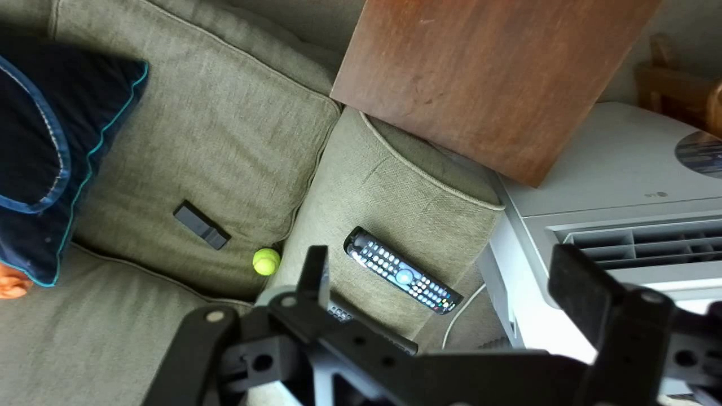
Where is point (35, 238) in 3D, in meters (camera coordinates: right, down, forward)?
(-0.583, 0.058, 0.735)

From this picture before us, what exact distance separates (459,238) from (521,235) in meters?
0.097

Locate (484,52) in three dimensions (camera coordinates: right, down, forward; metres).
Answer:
(0.179, -0.227, 0.611)

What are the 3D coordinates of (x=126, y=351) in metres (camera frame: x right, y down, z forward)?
(-0.482, 0.296, 0.842)

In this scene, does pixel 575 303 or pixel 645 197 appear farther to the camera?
pixel 645 197

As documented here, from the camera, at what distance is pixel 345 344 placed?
0.294ft

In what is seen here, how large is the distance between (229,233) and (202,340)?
0.891 metres

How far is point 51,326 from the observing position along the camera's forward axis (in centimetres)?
81.9

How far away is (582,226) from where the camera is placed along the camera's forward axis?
61.5 centimetres

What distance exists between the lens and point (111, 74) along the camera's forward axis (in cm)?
75.0

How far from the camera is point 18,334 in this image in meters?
0.787

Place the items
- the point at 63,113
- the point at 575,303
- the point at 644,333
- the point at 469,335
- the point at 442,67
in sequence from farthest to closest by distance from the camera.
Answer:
the point at 469,335, the point at 63,113, the point at 442,67, the point at 575,303, the point at 644,333

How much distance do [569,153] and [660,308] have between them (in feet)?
2.657

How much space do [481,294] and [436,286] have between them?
1026 mm

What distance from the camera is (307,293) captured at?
0.405 ft

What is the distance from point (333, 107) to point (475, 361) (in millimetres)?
745

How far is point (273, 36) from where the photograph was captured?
2.612 feet

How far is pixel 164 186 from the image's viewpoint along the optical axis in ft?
2.941

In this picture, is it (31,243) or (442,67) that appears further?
(31,243)

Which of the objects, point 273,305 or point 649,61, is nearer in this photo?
point 273,305

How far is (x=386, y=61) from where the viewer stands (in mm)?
625

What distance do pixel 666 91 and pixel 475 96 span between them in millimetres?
601

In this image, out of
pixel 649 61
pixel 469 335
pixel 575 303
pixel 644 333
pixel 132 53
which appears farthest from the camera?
pixel 469 335
